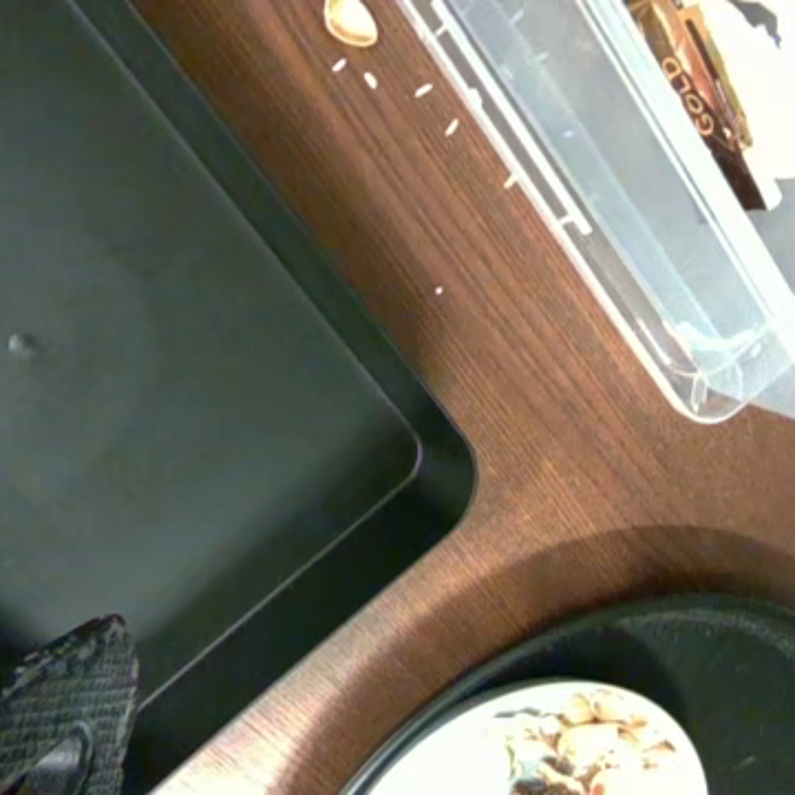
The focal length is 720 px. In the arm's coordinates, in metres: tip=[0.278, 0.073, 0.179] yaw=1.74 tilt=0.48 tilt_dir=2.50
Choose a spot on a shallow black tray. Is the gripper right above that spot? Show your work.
Shallow black tray: pixel (118, 427)
Where the gripper would land: (312, 423)
Offset right in the image ≈ -0.067 m
Offset up in the image ≈ 0.001 m
Image right, in the arm's axes = (cos(yaw), sin(yaw)) = (cos(1.74), sin(1.74)) = (-0.168, 0.986)
Image up, in the arm's axes = (-sin(yaw), cos(yaw)) = (-0.986, -0.168)
Move = offset right × image right + offset up × image up = -0.067 × (-0.168, 0.986) + 0.001 × (-0.986, -0.168) = (0.010, -0.066) m
Target = tip + move = (0.278, 0.073) + (0.010, -0.066) = (0.288, 0.007) m
Distance to move = √(0.010² + (-0.066)²) = 0.067 m
Lined up (within 0.02 m)? 0.067 ≥ 0.02, so no
